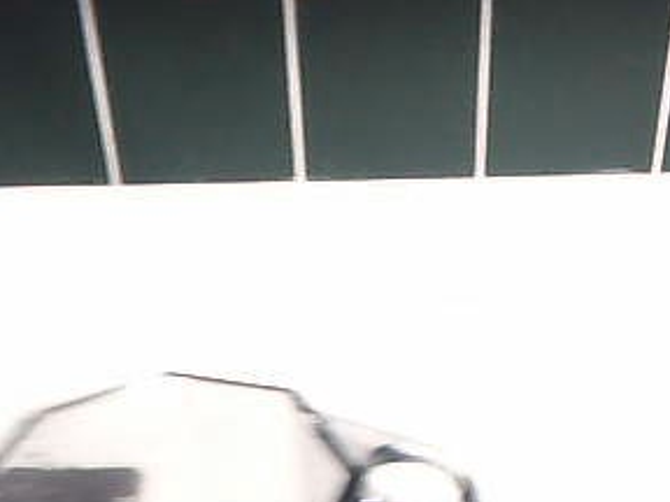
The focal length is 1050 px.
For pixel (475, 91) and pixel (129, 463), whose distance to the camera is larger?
Pixel (475, 91)
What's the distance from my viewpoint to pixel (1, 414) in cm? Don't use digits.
Forty-one centimetres
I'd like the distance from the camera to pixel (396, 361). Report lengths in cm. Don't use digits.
Forty-four centimetres
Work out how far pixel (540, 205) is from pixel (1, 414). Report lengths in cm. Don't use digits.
Twenty-three centimetres
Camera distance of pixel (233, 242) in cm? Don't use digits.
Forty-six centimetres
